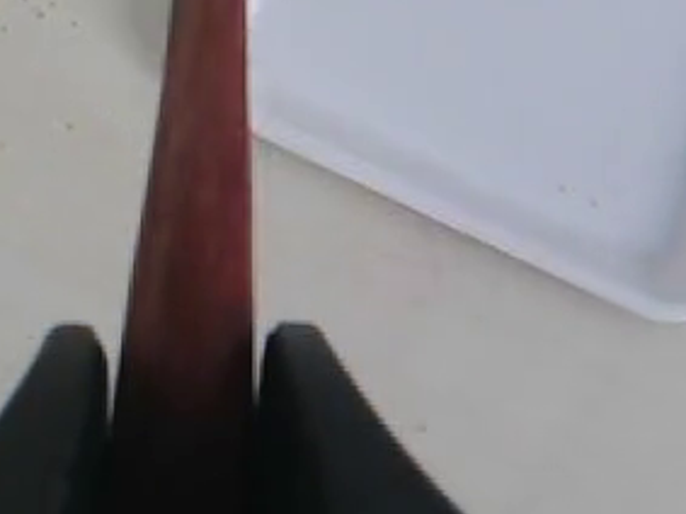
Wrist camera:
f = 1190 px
How far apart are the surface at (294, 374) and the surface at (641, 136) in real space, point to point?
Answer: About 33.0 cm
Report the point-to-point distance between the surface at (435, 37) and the surface at (561, 69).
Answer: About 4.5 cm
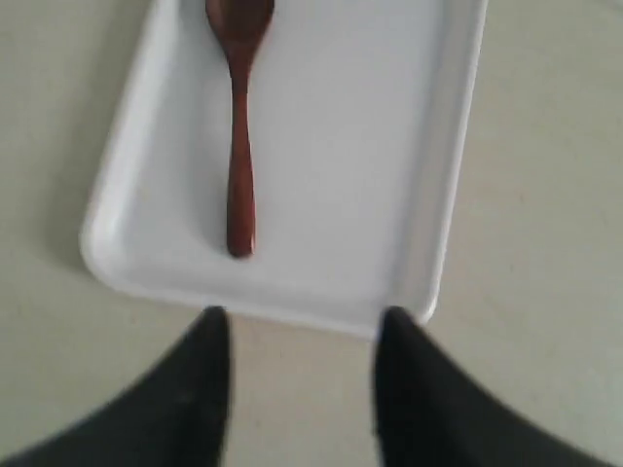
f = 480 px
How far apart are the surface at (126, 176) and the surface at (357, 170) in real space, point to point?
Answer: About 13.3 cm
Report the point-to-point distance between the surface at (95, 235) and the surface at (610, 312).
Answer: About 31.1 cm
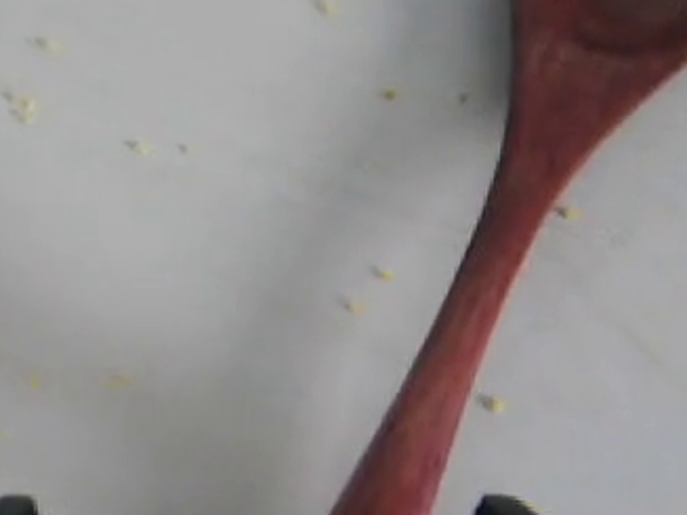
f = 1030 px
How far apart are the surface at (206, 122) and the surface at (553, 152) in real space, point to point?
Answer: About 5.6 cm
Report the point-to-point distance between the surface at (650, 183) and the surface at (505, 192).
Answer: About 2.5 cm
